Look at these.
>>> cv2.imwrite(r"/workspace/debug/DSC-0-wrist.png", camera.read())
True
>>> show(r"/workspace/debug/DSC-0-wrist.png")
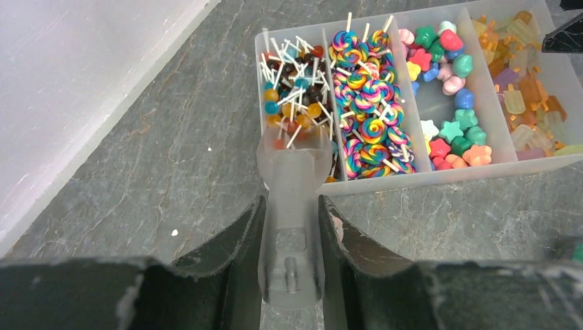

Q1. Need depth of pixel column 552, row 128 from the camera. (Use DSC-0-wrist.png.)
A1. Approximately 0.282 m.

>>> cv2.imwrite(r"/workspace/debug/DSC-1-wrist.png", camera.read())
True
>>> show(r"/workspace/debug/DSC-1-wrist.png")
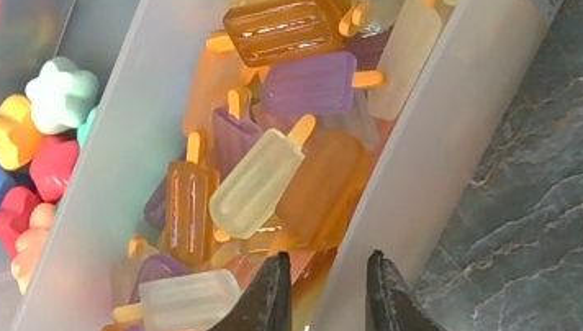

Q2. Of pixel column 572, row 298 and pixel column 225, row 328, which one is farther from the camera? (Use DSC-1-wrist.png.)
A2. Pixel column 572, row 298.

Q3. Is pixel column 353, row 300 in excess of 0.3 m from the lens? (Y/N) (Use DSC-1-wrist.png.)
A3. N.

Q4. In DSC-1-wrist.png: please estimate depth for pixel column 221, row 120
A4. Approximately 0.179 m.

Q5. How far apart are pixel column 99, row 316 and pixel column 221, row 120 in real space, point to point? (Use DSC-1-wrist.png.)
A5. Approximately 0.065 m.

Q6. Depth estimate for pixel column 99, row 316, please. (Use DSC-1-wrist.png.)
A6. Approximately 0.194 m.

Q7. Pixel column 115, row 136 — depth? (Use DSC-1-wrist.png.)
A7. Approximately 0.176 m.

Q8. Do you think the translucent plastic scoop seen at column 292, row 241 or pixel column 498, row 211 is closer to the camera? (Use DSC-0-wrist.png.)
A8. The translucent plastic scoop seen at column 292, row 241.

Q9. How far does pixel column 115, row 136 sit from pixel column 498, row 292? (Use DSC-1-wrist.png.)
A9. Approximately 0.102 m.

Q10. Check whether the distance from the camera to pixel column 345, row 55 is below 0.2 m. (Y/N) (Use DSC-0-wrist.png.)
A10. N.

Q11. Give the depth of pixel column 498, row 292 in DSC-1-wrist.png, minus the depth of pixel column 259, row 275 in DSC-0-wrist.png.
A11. 0.069 m.

